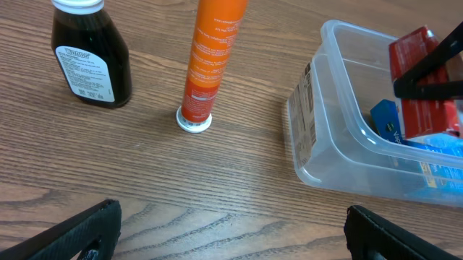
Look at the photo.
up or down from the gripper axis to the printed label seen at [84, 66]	up
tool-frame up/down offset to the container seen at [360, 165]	down 3 cm
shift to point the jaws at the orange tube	left 1 cm, then up 7 cm
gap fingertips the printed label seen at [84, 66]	15 cm
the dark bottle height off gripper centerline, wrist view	up 5 cm
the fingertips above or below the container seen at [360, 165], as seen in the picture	below
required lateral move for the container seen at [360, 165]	right
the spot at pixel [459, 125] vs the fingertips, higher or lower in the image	higher
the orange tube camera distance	13 cm
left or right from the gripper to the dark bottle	left
